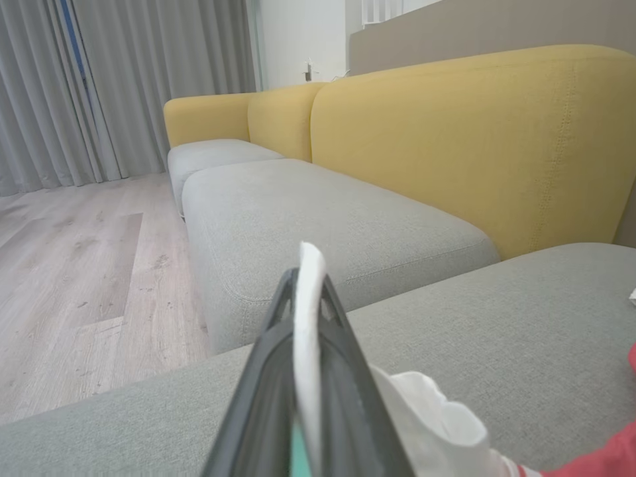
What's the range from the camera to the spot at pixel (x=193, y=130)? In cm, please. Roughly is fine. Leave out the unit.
238
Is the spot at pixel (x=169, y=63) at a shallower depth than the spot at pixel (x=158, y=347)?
No
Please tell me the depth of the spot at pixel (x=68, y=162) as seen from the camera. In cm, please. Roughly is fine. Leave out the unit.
281
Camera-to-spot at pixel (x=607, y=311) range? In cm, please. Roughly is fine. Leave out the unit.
34
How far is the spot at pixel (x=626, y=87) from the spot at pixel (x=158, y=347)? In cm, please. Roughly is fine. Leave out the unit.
117
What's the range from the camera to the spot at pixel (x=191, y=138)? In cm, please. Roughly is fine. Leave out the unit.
239
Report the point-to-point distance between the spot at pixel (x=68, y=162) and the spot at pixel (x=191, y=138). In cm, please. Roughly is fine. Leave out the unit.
138
